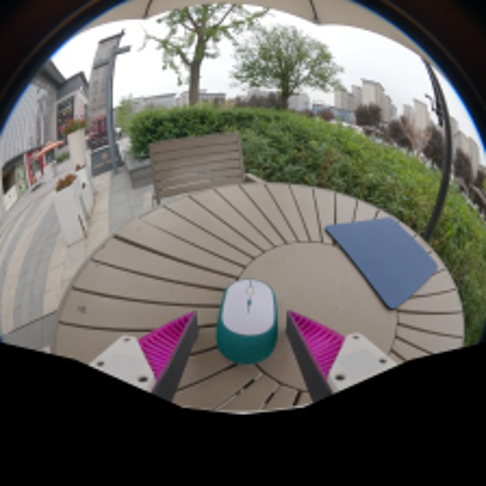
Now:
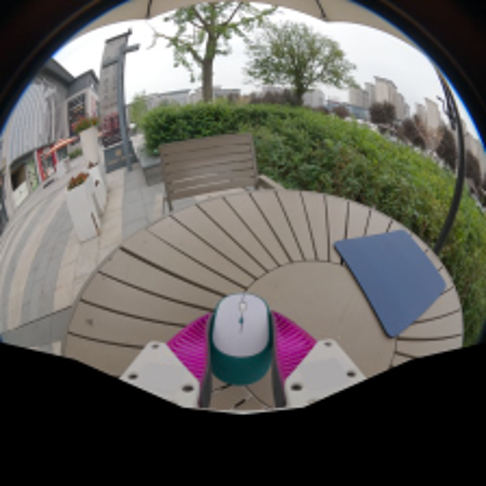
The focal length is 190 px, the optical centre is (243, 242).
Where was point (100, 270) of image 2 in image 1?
[94, 257]
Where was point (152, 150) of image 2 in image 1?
[139, 153]
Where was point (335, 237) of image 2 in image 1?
[325, 222]
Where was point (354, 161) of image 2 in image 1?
[339, 161]
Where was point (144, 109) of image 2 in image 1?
[130, 113]
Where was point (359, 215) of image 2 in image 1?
[346, 205]
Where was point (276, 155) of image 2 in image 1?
[261, 157]
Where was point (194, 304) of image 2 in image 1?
[193, 284]
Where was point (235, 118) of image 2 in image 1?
[221, 120]
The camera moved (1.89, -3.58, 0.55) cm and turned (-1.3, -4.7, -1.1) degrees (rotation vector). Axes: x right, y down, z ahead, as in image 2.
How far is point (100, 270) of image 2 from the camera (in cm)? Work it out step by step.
Same point in image 1: (94, 257)
Lens distortion: too large to triangulate
Estimated depth ≈ 28.1 cm
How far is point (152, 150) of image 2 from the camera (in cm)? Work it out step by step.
Same point in image 1: (139, 153)
Lens distortion: too large to triangulate
Estimated depth ≈ 261.6 cm
